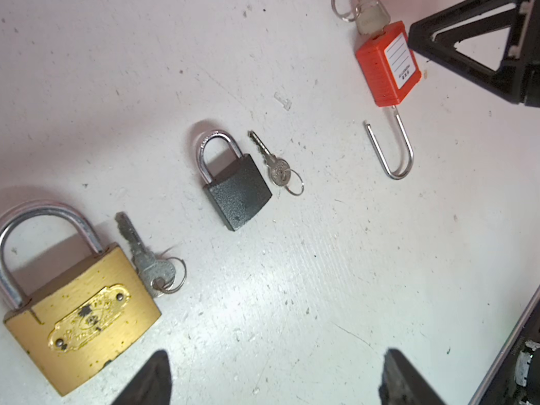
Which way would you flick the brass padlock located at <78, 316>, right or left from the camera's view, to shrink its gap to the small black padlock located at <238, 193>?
right
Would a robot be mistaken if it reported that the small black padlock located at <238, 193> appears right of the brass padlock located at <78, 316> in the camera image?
no
